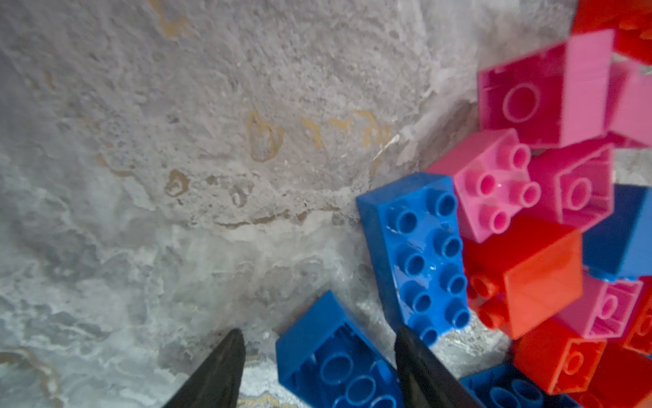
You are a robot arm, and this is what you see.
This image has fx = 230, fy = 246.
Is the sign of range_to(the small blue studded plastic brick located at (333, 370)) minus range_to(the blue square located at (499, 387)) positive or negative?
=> negative
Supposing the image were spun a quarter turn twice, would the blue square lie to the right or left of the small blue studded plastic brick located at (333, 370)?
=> left
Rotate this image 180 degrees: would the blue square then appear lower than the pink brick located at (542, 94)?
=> no
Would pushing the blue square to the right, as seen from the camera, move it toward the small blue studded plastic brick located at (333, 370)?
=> no
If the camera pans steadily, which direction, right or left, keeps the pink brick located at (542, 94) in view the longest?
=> right
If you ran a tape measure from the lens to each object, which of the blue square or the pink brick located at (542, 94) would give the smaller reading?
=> the pink brick
